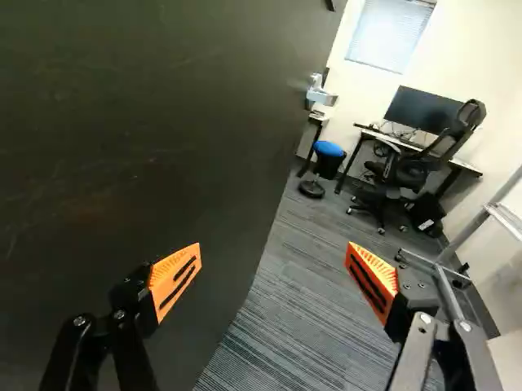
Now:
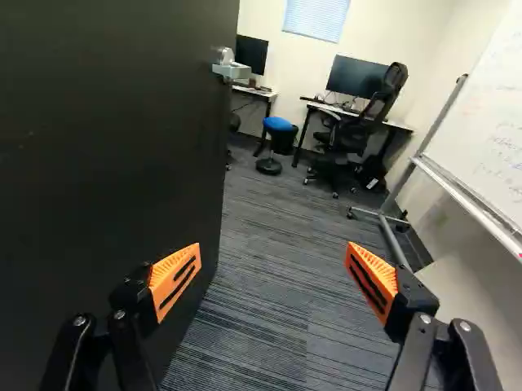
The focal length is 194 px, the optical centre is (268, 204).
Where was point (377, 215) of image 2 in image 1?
[431, 263]
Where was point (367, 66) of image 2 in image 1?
[435, 100]
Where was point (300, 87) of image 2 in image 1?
[355, 114]
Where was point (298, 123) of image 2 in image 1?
[347, 149]
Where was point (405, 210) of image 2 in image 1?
[466, 263]
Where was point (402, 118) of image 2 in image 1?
[468, 158]
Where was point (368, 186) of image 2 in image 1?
[420, 227]
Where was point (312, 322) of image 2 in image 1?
[348, 382]
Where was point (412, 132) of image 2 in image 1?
[481, 175]
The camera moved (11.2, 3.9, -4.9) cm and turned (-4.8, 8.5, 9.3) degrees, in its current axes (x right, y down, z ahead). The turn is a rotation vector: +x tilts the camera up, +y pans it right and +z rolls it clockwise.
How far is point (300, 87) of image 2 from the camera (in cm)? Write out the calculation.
Same point in image 1: (355, 114)
Lens distortion: small
With the camera's turn undone = (355, 114) rotated by (4.8, -8.5, -9.3) degrees = (309, 88)
Parallax in x = 309 - 300 = 9 px, too small to triangulate
Depth ≈ 255.1 cm
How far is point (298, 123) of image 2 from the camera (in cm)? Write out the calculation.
Same point in image 1: (347, 149)
Lens distortion: small
With the camera's turn undone = (347, 149) rotated by (4.8, -8.5, -9.3) degrees = (306, 124)
Parallax in x = 306 - 298 = 8 px, too small to triangulate
Depth ≈ 281.4 cm
